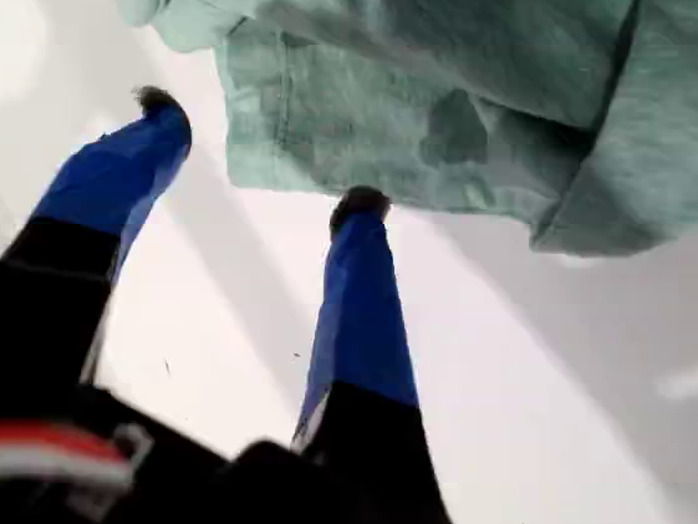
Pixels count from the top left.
range to pixel (473, 435) - 238 millimeters
3D dist pixel (473, 435) to pixel (485, 426) - 8 millimeters
depth of pixel (518, 375) - 213 millimeters
pixel (485, 426) z distance from camera - 233 millimeters
d(pixel (560, 335), pixel (518, 375)) - 24 millimeters
pixel (459, 466) depth value - 252 millimeters
foreground pick, pixel (162, 276) vs pixel (560, 335) - pixel (560, 335)
lens-to-pixel (177, 234) distance - 276 millimeters
